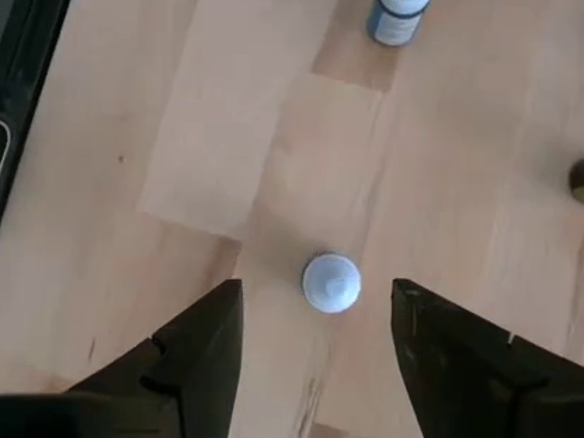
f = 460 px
1. How far does the camera sit from the white-capped food coloring bottle at (330, 281) in centimetres? Tell me briefly.
13.1 centimetres from the camera.
2. If I'm looking through this camera, how far away is the spot at pixel (38, 124) in centimetres? Tell me briefly.
Roughly 17.8 centimetres.
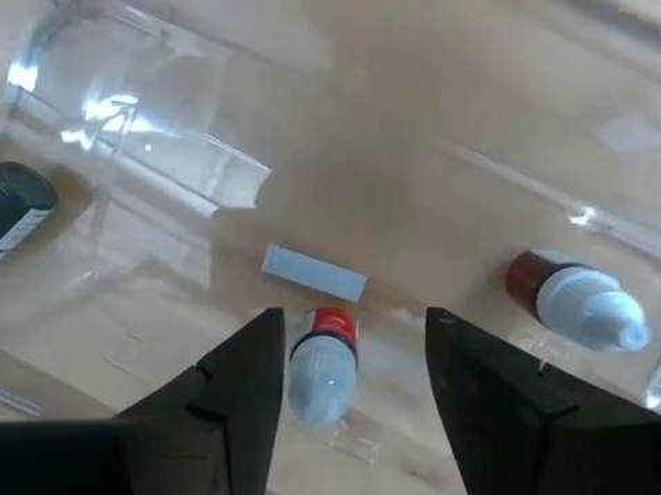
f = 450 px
3. How far does the camera sit from the red-brown bottle at (572, 294) in centimetres? Tell me briefly.
10.2 centimetres from the camera.
4. If I'm looking through this camera, how far away is the spot at pixel (105, 153) in centimetres? Tell me briefly.
Roughly 14.3 centimetres.
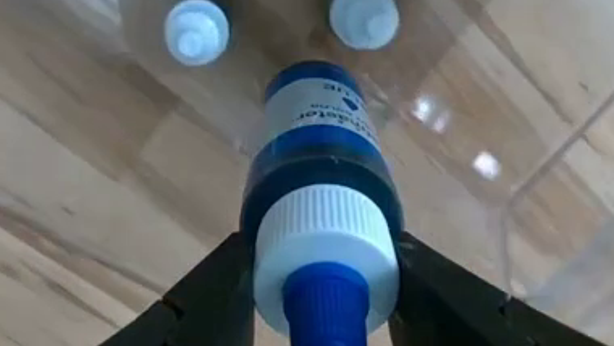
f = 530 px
5. How far does the camera sit from the white cap at (323, 256) in centimetres? Tell me briefly.
9.4 centimetres from the camera.
6. If I'm looking through this camera, how far away is the blue food coloring bottle at (317, 154) in centimetres? Tell me briefly.
Roughly 11.1 centimetres.
